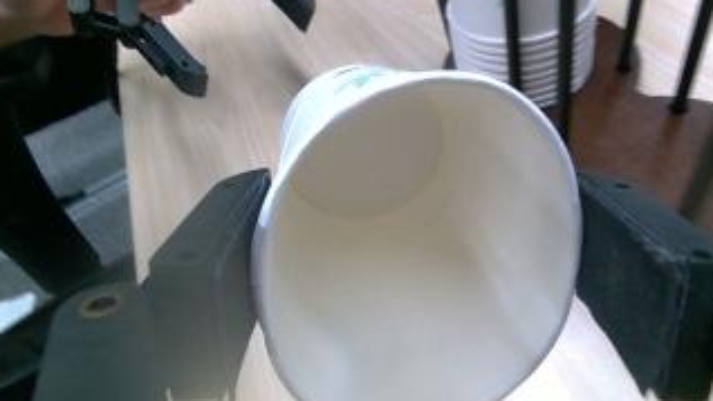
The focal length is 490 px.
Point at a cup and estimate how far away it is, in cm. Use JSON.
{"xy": [415, 236], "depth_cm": 14.9}
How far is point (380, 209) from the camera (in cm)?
16.5
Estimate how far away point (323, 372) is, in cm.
9.0
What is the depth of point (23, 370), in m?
0.308
